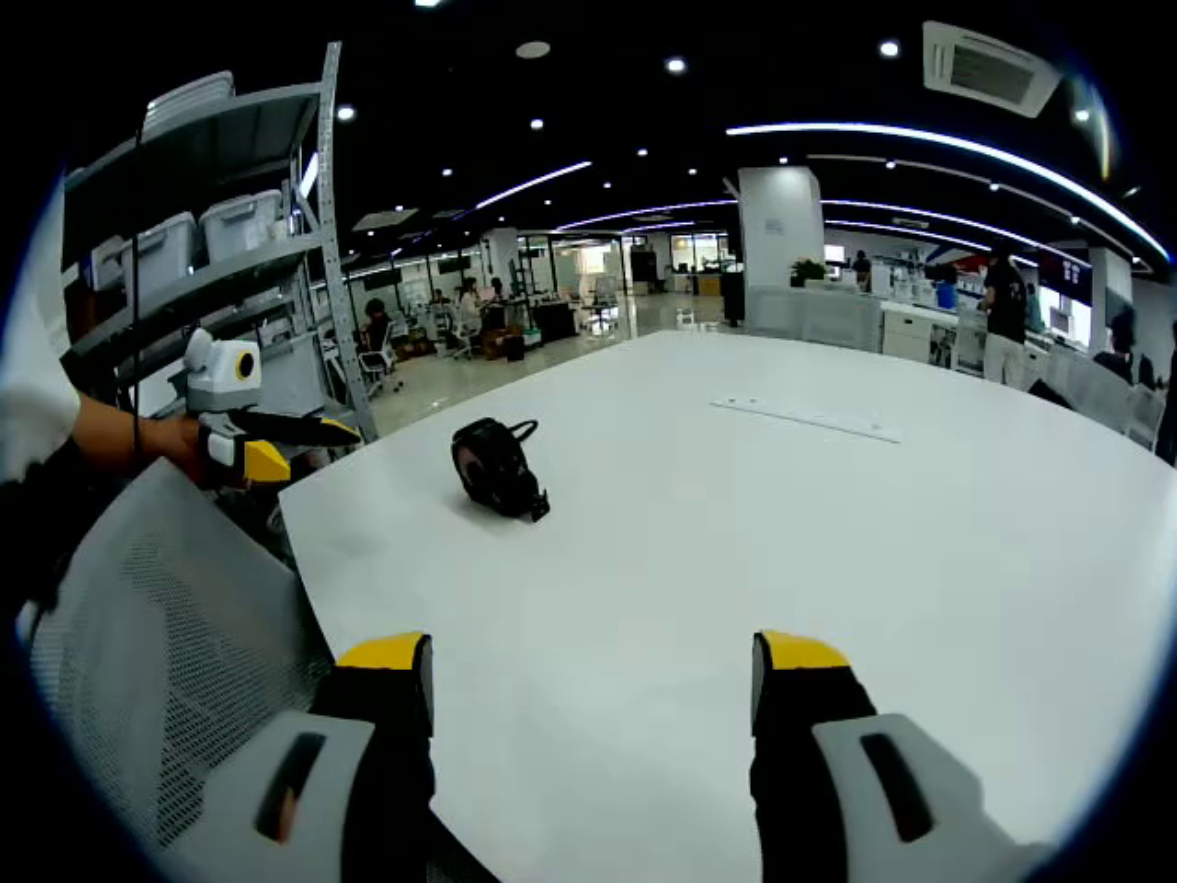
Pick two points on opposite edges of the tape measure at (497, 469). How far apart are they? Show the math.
Actual span ≈ 9.3 cm
Endpoints: (490, 419), (505, 515)
Apparent span = √((505 - 490)² + (515 - 419)²) = 97 px
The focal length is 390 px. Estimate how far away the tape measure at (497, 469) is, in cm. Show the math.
Distance = focal length × actual span / apparent span = 390 × 9.3 / 97 = 37.4 cm
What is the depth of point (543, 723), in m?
0.176
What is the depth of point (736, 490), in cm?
36.3
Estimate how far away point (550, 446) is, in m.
0.503
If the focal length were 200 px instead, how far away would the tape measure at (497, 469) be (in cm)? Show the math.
Distance = focal length × actual span / apparent span = 200 × 9.3 / 97 = 19.2 cm
